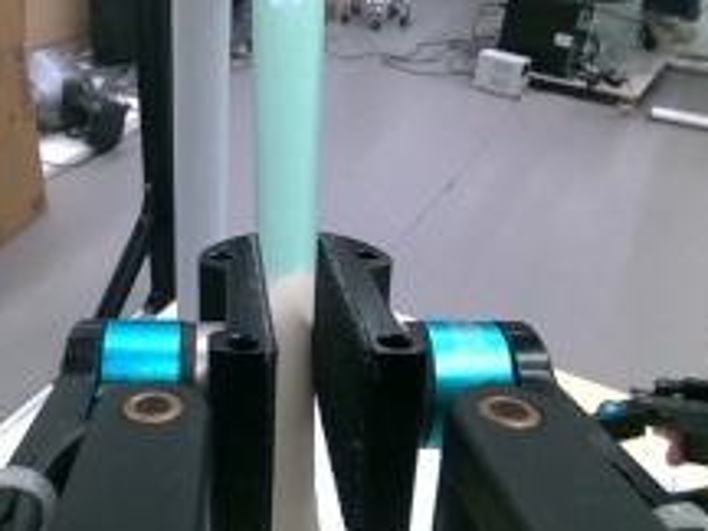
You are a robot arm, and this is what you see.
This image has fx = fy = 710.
Say whether the surface at column 693, row 126 sits closer to the lens than the surface at column 460, row 296 does. (yes/no) No.
Which of these is closer to the viewer: the surface at column 585, row 44 or the surface at column 434, row 280? Of the surface at column 585, row 44 and the surface at column 434, row 280, the camera is closer to the surface at column 434, row 280.
Is the surface at column 614, row 27 less than 5 metres from the camera? (yes/no) Yes.
The surface at column 519, row 99 is how far from the camera? In camera coordinates, the surface at column 519, row 99 has a depth of 3.32 metres.
Measure how far the surface at column 585, row 44 and the surface at column 614, row 27 are from each other. In the real scene, the surface at column 585, row 44 and the surface at column 614, row 27 are separated by 0.27 metres, point to point.
